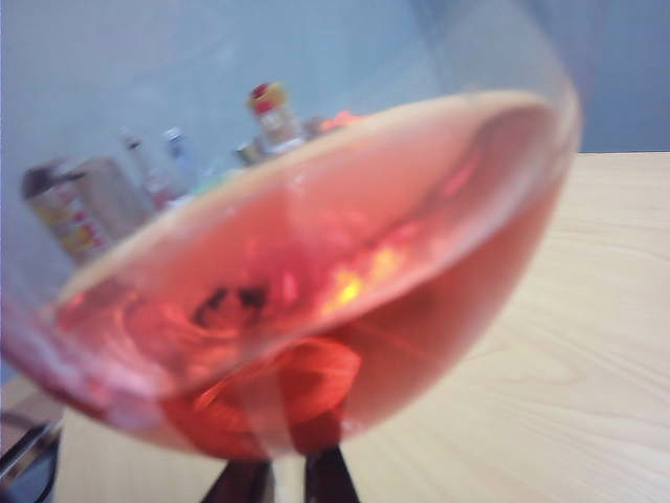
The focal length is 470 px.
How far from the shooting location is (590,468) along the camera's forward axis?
0.961ft

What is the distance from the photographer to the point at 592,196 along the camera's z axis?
1.904ft

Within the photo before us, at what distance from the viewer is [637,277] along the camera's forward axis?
423 mm

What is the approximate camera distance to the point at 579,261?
48.0 centimetres

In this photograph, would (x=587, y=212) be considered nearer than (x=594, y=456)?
No

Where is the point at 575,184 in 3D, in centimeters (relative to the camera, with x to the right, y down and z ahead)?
(30.7, -8.5, 62.6)

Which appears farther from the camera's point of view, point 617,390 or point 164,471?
point 164,471

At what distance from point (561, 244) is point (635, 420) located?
0.810 ft

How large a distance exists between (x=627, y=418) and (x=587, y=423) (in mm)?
24

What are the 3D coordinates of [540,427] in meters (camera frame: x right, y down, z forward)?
(0.140, 0.124, 0.334)

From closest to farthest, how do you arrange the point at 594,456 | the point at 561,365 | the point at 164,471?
the point at 594,456 < the point at 561,365 < the point at 164,471

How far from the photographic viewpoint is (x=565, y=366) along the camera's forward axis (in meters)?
0.37

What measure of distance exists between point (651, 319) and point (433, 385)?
0.588ft

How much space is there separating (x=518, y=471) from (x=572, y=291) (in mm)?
195

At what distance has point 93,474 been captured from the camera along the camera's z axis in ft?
1.68

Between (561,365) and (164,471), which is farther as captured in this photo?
(164,471)

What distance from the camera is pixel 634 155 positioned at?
62.4 centimetres

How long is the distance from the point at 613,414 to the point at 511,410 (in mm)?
68

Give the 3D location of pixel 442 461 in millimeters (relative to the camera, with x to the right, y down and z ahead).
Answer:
(73, 153, 345)

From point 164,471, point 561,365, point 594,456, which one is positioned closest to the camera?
point 594,456

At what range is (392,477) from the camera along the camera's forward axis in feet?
1.16

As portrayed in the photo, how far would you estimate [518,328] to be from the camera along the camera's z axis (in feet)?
1.42

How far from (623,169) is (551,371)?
361mm
